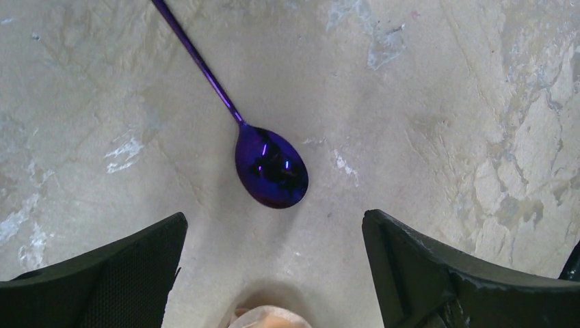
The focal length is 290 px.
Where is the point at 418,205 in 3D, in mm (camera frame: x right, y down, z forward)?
(91, 28, 216)

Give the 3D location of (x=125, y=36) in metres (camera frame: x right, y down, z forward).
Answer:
(-0.093, -0.071, 0.159)

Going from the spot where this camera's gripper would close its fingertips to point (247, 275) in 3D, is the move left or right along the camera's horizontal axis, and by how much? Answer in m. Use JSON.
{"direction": "left", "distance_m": 0.023}

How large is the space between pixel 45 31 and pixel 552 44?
0.336 metres

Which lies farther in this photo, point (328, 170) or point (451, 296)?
point (328, 170)

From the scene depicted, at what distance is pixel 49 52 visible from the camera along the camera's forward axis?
153mm

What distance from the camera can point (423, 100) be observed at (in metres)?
0.205

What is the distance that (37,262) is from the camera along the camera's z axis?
165 millimetres

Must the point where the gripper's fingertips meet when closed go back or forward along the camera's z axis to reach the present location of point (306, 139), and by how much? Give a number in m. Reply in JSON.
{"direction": "forward", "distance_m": 0.042}

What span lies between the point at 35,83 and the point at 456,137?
26.5cm

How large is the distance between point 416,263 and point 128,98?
0.165 meters

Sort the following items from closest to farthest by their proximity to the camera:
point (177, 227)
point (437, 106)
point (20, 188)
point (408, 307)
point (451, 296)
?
point (451, 296) → point (408, 307) → point (177, 227) → point (20, 188) → point (437, 106)

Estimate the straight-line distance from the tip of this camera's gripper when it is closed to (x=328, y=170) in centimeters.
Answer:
6.1

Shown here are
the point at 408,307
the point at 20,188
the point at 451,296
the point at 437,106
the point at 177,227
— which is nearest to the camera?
the point at 451,296

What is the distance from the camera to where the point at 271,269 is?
0.646ft

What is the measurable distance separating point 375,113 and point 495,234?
147mm

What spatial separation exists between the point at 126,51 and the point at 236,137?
0.250 ft

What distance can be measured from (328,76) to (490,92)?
0.418ft

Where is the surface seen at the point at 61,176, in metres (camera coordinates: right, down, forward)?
(-0.130, 0.005, 0.162)

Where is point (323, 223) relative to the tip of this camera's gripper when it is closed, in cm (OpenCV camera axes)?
(2.7, 1.3, 5.3)

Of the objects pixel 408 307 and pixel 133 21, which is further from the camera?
pixel 133 21

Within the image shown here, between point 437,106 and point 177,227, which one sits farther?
point 437,106

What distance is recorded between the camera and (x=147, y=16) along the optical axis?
0.160 metres

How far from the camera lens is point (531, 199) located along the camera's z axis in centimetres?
24.0

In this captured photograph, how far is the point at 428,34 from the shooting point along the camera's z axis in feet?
0.654

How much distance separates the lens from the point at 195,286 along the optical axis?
0.187 m

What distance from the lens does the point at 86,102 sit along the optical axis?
159 mm
